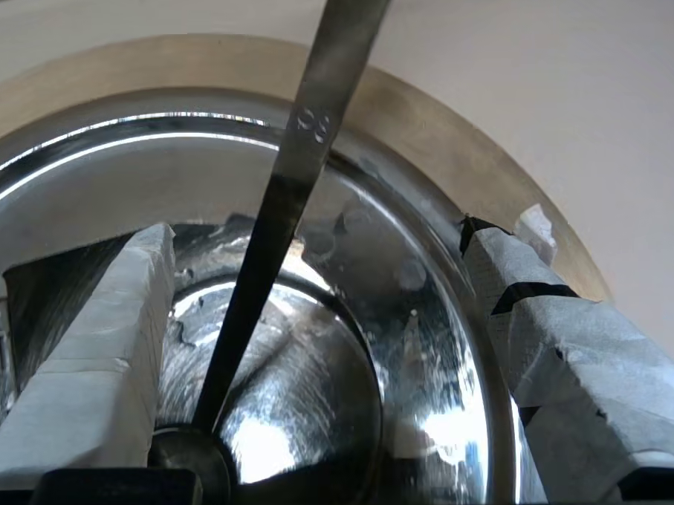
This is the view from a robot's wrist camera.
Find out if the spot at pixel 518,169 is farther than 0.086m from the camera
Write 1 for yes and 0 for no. 1
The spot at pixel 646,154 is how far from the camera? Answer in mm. 189mm.
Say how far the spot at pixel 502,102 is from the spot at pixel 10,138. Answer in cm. 19cm.
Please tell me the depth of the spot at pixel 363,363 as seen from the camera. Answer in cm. 16cm.
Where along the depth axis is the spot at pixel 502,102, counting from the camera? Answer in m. 0.19m.
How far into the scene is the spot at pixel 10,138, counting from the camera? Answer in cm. 16cm.
